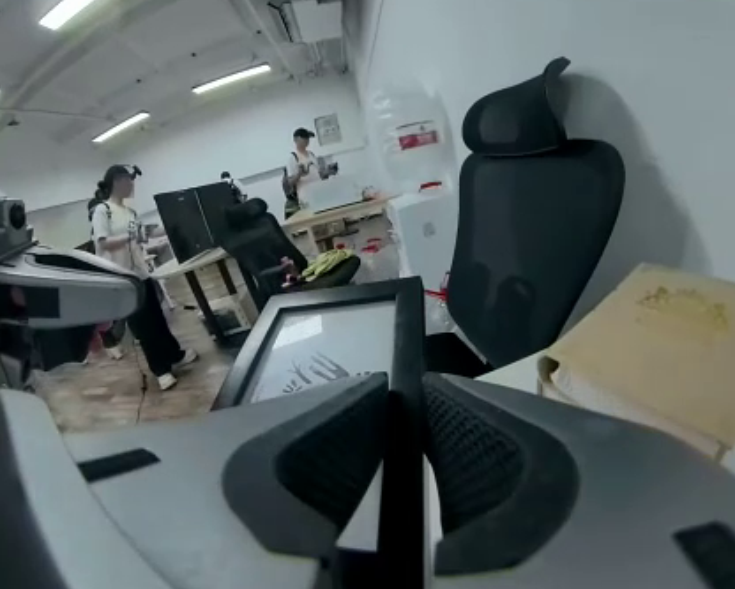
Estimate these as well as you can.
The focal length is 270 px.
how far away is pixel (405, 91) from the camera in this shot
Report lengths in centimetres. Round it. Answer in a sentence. Pixel (405, 91) has a depth from the camera of 93 centimetres.
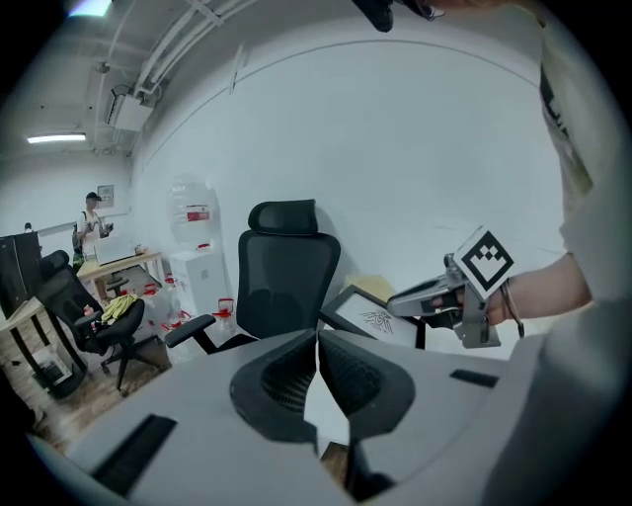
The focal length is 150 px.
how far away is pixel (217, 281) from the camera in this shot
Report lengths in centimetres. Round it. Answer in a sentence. Pixel (217, 281) has a depth from the camera of 99 centimetres.
